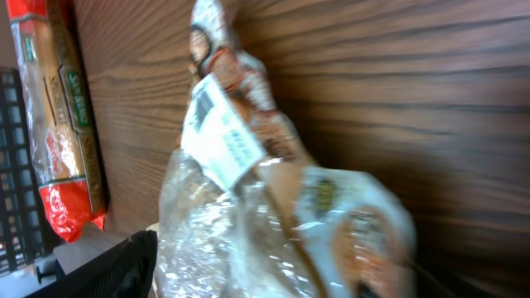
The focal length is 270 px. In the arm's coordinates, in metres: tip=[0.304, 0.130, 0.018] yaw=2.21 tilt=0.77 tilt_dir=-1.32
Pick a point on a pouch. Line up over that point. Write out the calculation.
Pouch: pixel (265, 199)
Going straight down, the gripper lands at: (262, 246)
Gap right in the image ~ 0.004 m
Gap up in the image ~ 0.018 m
Image right, in the arm's axes = (cos(yaw), sin(yaw)) = (cos(2.21), sin(2.21)) = (-0.597, 0.803)
Image up, in the arm's axes = (-sin(yaw), cos(yaw)) = (-0.803, -0.597)
Move = gap right * image right + gap up * image up = 0.004 * (-0.597, 0.803) + 0.018 * (-0.803, -0.597) = (-0.017, -0.008) m
Goal = tip + move = (0.304, 0.130) + (-0.017, -0.008) = (0.287, 0.122) m
Distance to move = sqrt((-0.017)**2 + (-0.008)**2) = 0.019 m
Lined up already (within 0.02 m)? 0.019 < 0.02, so yes
